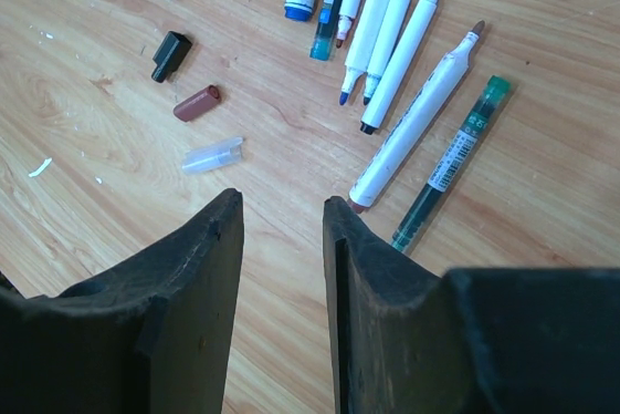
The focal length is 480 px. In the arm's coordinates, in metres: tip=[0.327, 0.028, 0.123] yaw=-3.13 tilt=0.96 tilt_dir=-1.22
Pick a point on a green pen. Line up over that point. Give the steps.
Green pen: at (498, 86)
Spot straight below the gripper: (377, 181)
Offset right in the picture ≈ 0.058 m
Offset up in the picture ≈ 0.043 m
Picture right, in the arm's axes = (cos(yaw), sin(yaw)) = (cos(-3.13), sin(-3.13)) = (-1.000, -0.012)
Picture up, in the arm's axes = (-sin(yaw), cos(yaw)) = (0.012, -1.000)
Move = offset right × picture right + offset up × picture up = 0.058 × (-1.000, -0.012) + 0.043 × (0.012, -1.000) = (-0.057, -0.044) m
Target = tip + move = (0.327, 0.028) + (-0.057, -0.044) = (0.270, -0.016) m
Length of the move = √((-0.057)² + (-0.044)²) = 0.072 m
Lined up before the move (within 0.02 m)? 0.072 ≥ 0.02, so no
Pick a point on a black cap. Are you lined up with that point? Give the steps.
Black cap: at (176, 43)
Spot straight below the gripper: (377, 181)
Offset right in the picture ≈ -0.129 m
Offset up in the picture ≈ 0.084 m
Picture right, in the arm's axes = (cos(yaw), sin(yaw)) = (cos(-3.13), sin(-3.13)) = (-1.000, -0.012)
Picture up, in the arm's axes = (-sin(yaw), cos(yaw)) = (0.012, -1.000)
Move = offset right × picture right + offset up × picture up = -0.129 × (-1.000, -0.012) + 0.084 × (0.012, -1.000) = (0.130, -0.082) m
Target = tip + move = (0.327, 0.028) + (0.130, -0.082) = (0.457, -0.054) m
Length of the move = √(0.130² + (-0.082)²) = 0.154 m
Lined up (within 0.02 m)? 0.154 ≥ 0.02, so no
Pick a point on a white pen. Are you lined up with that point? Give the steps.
White pen: at (410, 38)
Spot straight below the gripper: (377, 181)
Offset right in the picture ≈ 0.018 m
Offset up in the picture ≈ 0.070 m
Picture right, in the arm's axes = (cos(yaw), sin(yaw)) = (cos(-3.13), sin(-3.13)) = (-1.000, -0.012)
Picture up, in the arm's axes = (-sin(yaw), cos(yaw)) = (0.012, -1.000)
Move = offset right × picture right + offset up × picture up = 0.018 × (-1.000, -0.012) + 0.070 × (0.012, -1.000) = (-0.017, -0.070) m
Target = tip + move = (0.327, 0.028) + (-0.017, -0.070) = (0.310, -0.042) m
Length of the move = √((-0.017)² + (-0.070)²) = 0.072 m
Lined up (within 0.02 m)? 0.072 ≥ 0.02, so no
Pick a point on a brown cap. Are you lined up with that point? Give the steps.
Brown cap: at (202, 101)
Spot straight below the gripper: (377, 181)
Offset right in the picture ≈ -0.112 m
Offset up in the picture ≈ 0.047 m
Picture right, in the arm's axes = (cos(yaw), sin(yaw)) = (cos(-3.13), sin(-3.13)) = (-1.000, -0.012)
Picture up, in the arm's axes = (-sin(yaw), cos(yaw)) = (0.012, -1.000)
Move = offset right × picture right + offset up × picture up = -0.112 × (-1.000, -0.012) + 0.047 × (0.012, -1.000) = (0.113, -0.046) m
Target = tip + move = (0.327, 0.028) + (0.113, -0.046) = (0.440, -0.018) m
Length of the move = √(0.113² + (-0.046)²) = 0.122 m
Lined up (within 0.02 m)? 0.122 ≥ 0.02, so no
